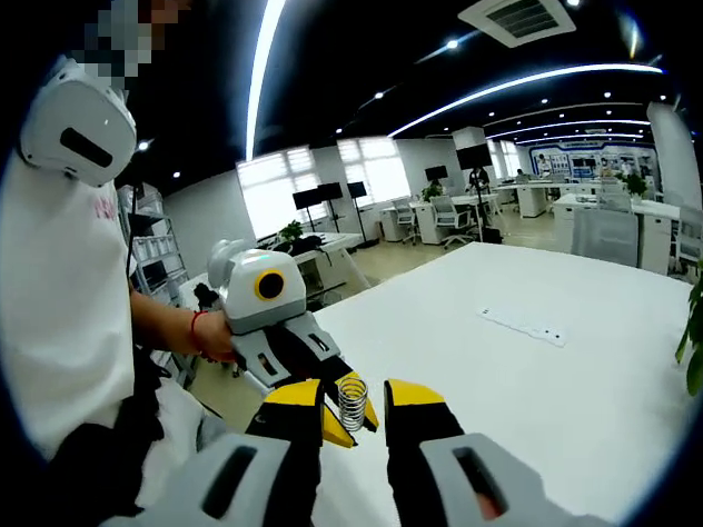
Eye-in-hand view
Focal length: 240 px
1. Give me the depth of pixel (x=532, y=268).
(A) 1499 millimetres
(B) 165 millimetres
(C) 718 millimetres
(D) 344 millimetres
C
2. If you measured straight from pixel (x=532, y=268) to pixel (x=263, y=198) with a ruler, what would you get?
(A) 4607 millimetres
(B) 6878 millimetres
A
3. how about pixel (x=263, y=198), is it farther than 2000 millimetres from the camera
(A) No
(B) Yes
B
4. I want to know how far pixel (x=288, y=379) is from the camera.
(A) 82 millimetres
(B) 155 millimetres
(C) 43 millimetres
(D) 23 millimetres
B
